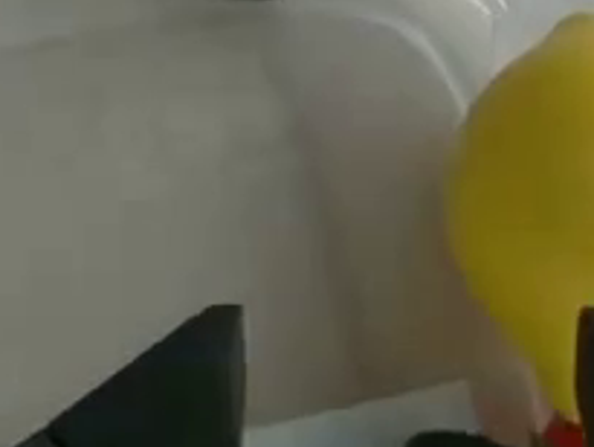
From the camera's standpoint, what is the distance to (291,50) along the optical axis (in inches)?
6.54

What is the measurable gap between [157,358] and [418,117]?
94mm

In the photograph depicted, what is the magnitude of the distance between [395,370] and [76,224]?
0.193 feet

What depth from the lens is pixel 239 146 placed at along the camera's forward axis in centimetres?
16.1

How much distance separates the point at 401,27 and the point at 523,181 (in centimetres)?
4.9

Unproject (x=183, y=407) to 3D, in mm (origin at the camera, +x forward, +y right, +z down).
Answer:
(81, -9, 15)

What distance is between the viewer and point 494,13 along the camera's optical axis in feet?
0.591

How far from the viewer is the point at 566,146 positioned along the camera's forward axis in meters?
0.135

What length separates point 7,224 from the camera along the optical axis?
0.488ft

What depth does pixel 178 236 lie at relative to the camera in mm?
156

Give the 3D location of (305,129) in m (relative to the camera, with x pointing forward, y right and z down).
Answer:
(0.165, 0.002, -0.017)

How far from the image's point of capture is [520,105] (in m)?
0.139

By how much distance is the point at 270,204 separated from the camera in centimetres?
16.1

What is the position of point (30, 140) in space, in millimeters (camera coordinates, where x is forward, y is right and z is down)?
(151, -42, -13)

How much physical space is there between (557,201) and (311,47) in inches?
2.16

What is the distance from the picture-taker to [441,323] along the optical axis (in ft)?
0.551
